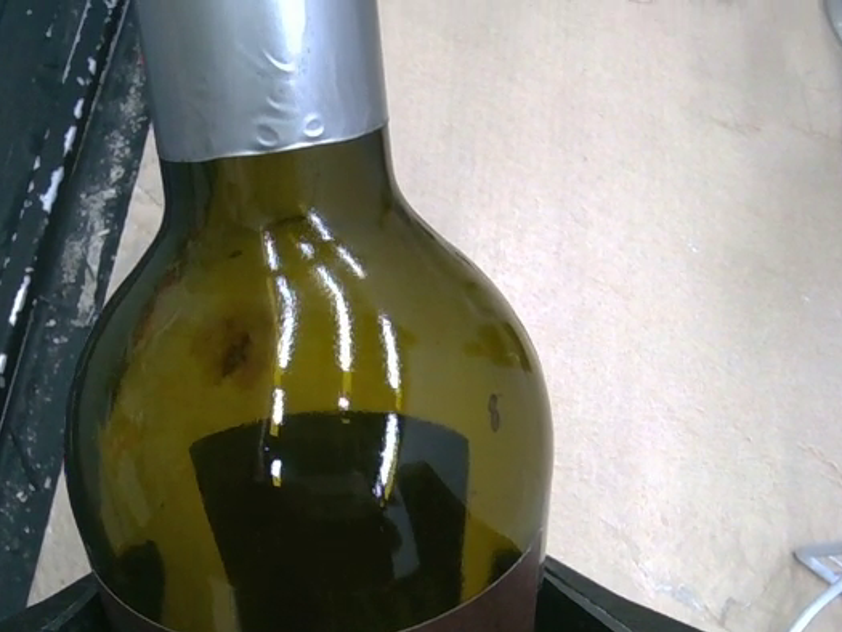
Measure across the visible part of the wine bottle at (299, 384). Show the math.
True size: about 6.6 cm
Edge pixels: (74, 384), (544, 384)
Size in pixels = 544 - 74 = 470 px
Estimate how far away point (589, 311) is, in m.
0.292
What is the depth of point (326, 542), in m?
0.080
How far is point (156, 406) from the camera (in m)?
0.083
